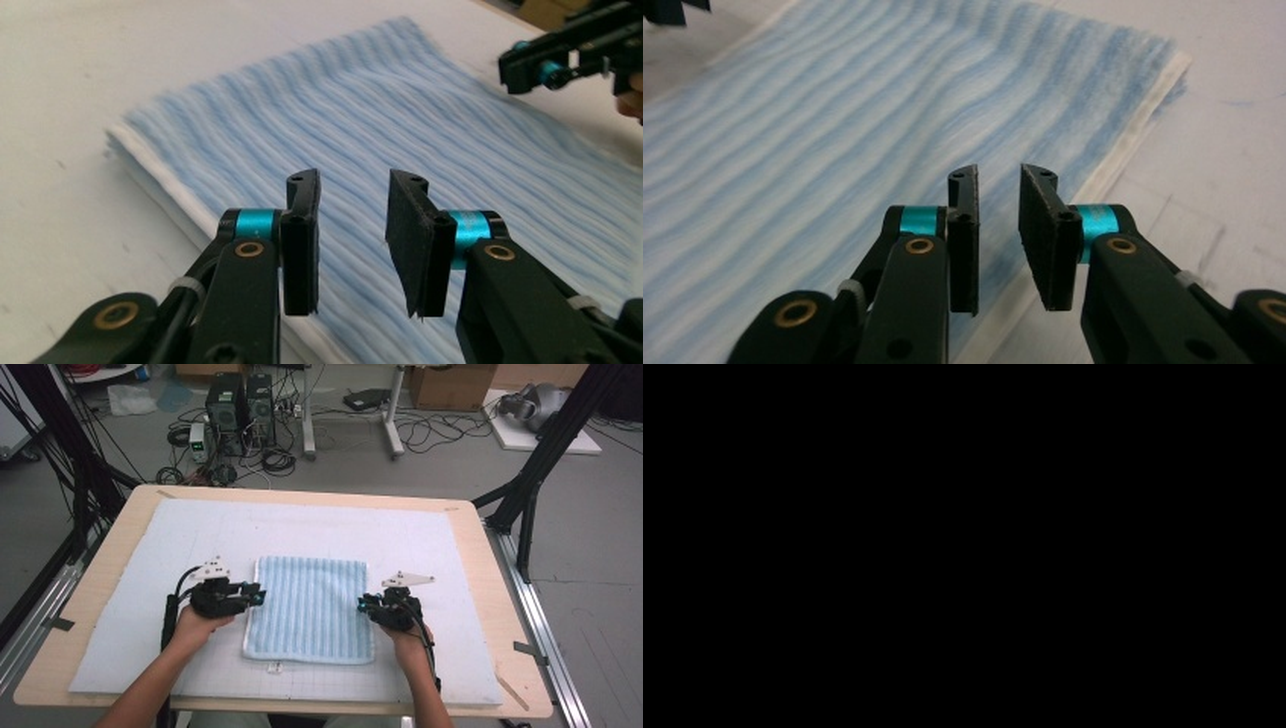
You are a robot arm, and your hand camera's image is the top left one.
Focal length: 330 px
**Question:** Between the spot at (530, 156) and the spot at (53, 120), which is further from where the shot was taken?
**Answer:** the spot at (530, 156)

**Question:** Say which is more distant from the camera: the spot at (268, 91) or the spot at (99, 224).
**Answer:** the spot at (268, 91)

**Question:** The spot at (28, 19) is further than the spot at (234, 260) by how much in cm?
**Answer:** 15.0cm

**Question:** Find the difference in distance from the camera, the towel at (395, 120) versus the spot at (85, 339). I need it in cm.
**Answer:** 18.1cm

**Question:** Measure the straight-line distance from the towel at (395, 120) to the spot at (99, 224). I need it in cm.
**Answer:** 18.2cm

